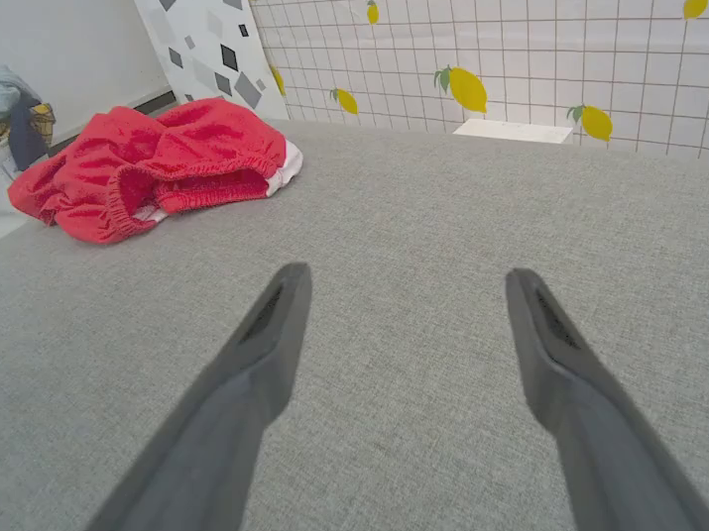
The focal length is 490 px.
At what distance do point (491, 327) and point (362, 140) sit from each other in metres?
0.286

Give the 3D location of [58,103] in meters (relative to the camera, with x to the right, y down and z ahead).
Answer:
(-1.057, -0.583, 1.781)

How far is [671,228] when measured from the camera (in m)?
0.268

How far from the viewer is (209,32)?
4.286 feet

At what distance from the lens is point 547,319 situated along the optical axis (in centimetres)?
9.1

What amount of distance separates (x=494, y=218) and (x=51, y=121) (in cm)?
145.4

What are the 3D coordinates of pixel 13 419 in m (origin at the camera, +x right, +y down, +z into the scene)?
(-0.190, 0.086, 0.290)

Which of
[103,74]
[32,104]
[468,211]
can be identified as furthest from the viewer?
[103,74]

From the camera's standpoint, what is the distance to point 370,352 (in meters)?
0.248

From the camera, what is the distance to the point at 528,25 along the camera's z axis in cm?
78.4

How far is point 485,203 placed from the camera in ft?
1.078

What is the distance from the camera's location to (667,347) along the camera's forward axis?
20.8 centimetres

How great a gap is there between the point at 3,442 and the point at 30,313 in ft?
0.365

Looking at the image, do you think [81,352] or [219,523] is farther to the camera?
[81,352]

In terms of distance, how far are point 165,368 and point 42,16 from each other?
1.894 metres

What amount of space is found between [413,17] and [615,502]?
0.991 meters

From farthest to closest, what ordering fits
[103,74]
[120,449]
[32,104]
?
[103,74], [32,104], [120,449]

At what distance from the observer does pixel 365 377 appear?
9.34 inches

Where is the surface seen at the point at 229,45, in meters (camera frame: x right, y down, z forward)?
(-0.331, -0.591, 1.296)

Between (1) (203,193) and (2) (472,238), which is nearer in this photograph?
(2) (472,238)

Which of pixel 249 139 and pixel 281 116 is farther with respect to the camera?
pixel 281 116

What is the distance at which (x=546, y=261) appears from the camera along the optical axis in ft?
0.876

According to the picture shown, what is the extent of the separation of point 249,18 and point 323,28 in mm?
241
